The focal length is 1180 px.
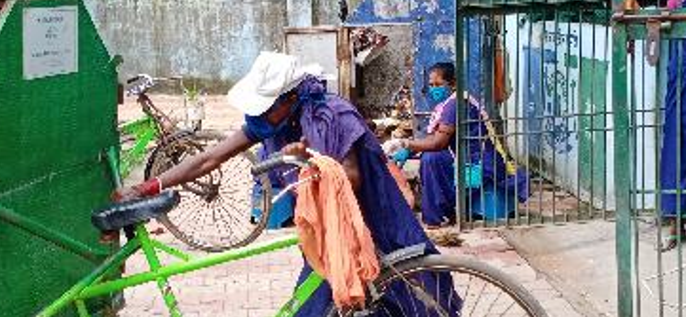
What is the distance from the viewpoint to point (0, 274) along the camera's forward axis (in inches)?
140

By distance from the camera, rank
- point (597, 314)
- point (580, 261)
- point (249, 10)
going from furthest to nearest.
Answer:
point (249, 10) > point (580, 261) > point (597, 314)

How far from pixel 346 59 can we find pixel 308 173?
6058 millimetres

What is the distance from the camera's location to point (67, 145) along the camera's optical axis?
13.1 feet

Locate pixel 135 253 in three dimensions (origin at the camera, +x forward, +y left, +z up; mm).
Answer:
(4004, 702, -322)

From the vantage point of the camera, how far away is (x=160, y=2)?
16.7 meters

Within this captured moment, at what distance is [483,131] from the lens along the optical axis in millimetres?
7638

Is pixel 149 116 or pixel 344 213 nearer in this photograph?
pixel 344 213

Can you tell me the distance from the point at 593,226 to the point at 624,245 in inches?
124

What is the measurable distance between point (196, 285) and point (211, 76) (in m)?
10.4

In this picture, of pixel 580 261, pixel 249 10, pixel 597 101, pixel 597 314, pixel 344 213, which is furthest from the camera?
pixel 249 10

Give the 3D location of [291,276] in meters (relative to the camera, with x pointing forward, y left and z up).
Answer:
(6.70, 0.29, -0.67)

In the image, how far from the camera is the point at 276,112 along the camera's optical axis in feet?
12.8

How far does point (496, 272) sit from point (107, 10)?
1386 cm

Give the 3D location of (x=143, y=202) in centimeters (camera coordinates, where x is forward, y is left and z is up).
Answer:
(380, 64, -14)

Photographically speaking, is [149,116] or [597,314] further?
[149,116]

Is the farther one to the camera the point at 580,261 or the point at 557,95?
the point at 557,95

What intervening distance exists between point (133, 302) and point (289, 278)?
952 millimetres

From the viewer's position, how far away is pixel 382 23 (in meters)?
9.77

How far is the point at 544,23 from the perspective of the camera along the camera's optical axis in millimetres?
8301

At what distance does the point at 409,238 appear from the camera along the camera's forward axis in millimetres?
3936

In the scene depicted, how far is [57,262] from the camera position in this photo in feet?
12.9

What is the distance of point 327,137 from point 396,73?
20.6ft
